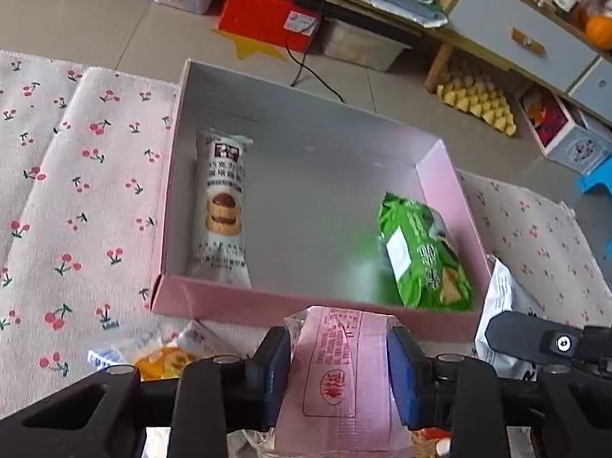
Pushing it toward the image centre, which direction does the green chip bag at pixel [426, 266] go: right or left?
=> Left
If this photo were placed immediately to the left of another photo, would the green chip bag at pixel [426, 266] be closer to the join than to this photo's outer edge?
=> Yes
